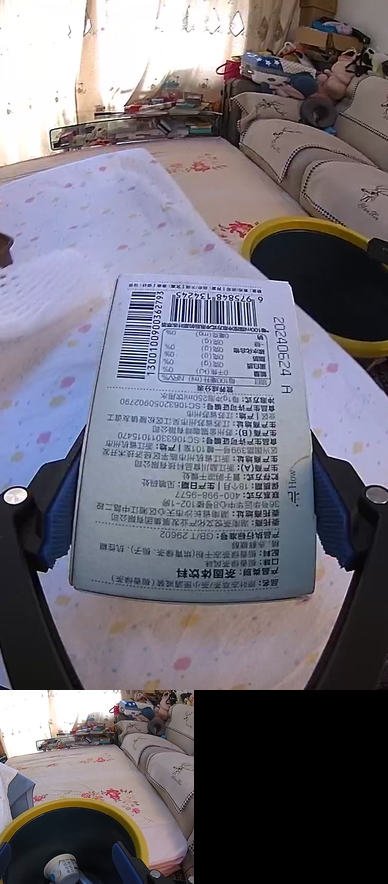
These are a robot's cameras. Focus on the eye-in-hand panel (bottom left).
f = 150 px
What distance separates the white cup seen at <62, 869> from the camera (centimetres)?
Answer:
28.8 cm.
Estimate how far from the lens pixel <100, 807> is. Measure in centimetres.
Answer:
About 26.7 cm.
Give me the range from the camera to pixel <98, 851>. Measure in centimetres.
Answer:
Roughly 29.4 cm.
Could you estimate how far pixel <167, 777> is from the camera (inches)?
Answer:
Close to 36.8 in.
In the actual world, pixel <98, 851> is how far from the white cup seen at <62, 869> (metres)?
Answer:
I'd say 0.094 m.
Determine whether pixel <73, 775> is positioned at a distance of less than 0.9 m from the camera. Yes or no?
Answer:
no
